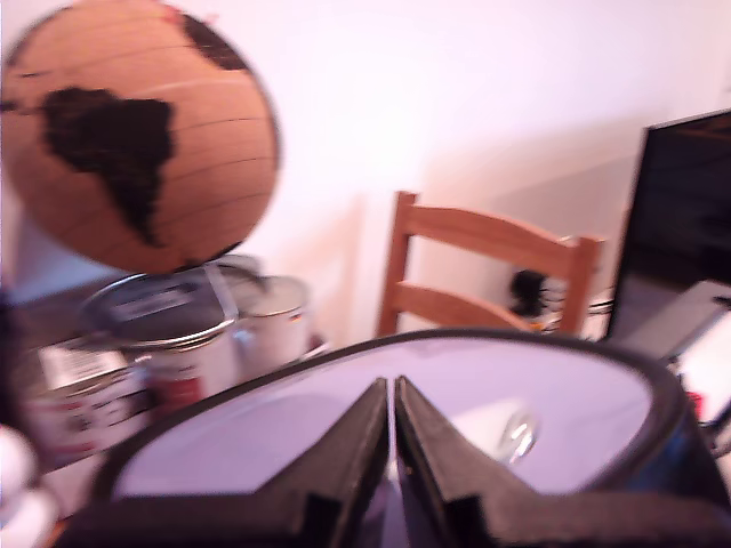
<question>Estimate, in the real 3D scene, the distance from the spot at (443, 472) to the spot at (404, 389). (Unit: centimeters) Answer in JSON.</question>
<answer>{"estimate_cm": 3.6}</answer>
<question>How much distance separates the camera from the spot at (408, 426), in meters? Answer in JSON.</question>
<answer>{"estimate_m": 0.103}</answer>
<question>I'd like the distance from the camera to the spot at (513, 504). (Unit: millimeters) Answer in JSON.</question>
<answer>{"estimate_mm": 56}</answer>
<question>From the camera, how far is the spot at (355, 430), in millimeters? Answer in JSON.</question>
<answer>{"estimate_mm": 100}</answer>
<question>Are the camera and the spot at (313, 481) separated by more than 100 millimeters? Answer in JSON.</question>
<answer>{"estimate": false}</answer>
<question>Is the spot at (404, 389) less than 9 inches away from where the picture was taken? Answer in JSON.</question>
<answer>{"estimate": true}</answer>
